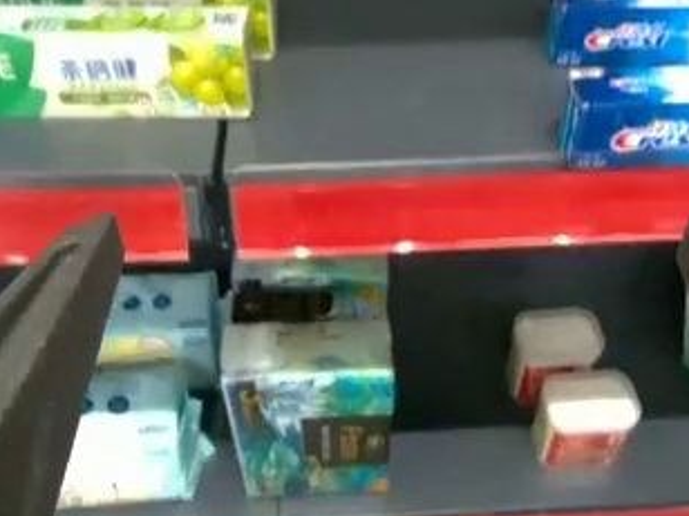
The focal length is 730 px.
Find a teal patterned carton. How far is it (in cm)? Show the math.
Location: (309, 378)
Endpoints: (230, 410), (393, 405)
Size in the image = √((393 − 230)² + (410 − 405)²) = 163 px
Physical size ≈ 12.8 cm
Depth = focal length × physical size ÷ size in the image = 730 × 12.8 ÷ 163 = 57.3 cm
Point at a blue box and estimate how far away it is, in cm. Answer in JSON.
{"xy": [643, 23], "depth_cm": 44.2}
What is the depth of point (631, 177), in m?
0.386
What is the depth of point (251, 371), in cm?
54.6
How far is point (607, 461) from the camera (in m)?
0.708
